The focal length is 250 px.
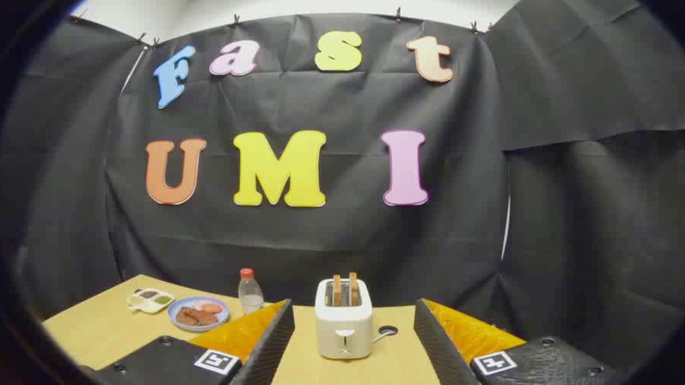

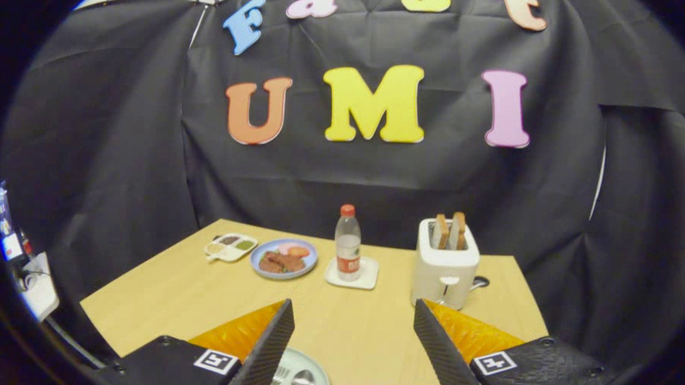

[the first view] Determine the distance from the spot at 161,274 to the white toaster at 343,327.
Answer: Best guess: 89.7 cm.
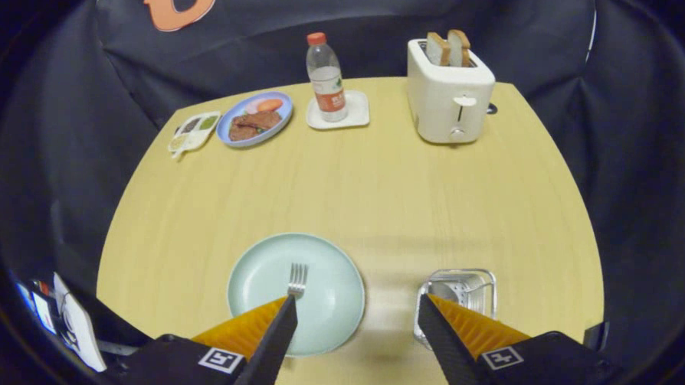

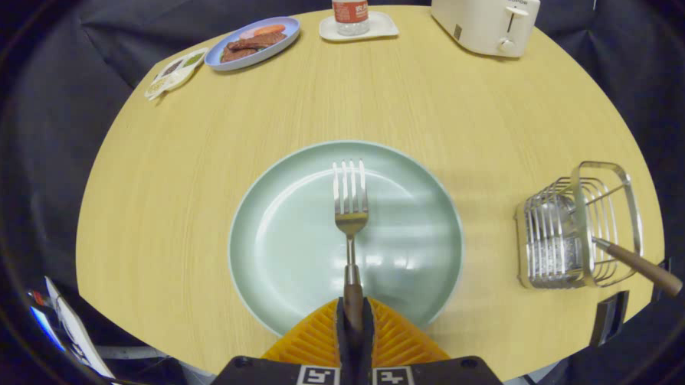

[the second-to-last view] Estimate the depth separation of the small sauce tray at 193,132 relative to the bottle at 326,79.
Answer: About 15.9 cm further away.
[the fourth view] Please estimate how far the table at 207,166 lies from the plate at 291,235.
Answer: Approximately 16.0 cm.
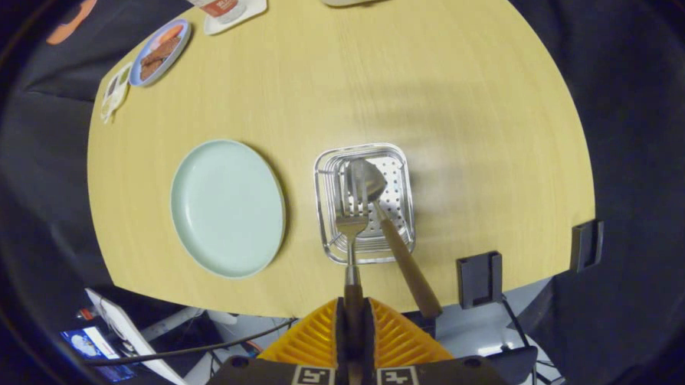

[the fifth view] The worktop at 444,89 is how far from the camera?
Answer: Depth: 26.5 cm.
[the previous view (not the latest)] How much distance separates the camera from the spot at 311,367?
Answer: Looks like 6.4 cm.
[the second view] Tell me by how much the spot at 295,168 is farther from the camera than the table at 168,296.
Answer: The spot at 295,168 is farther by 43.7 cm.
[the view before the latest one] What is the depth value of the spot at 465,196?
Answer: It's about 21.3 cm away.
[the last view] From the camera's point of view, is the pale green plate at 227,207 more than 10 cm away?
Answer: yes
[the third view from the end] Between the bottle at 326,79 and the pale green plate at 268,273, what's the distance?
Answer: roughly 39.7 cm
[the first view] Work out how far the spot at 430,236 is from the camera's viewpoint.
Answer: Depth: 83.8 cm.
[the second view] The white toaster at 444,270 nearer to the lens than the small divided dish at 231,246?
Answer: yes
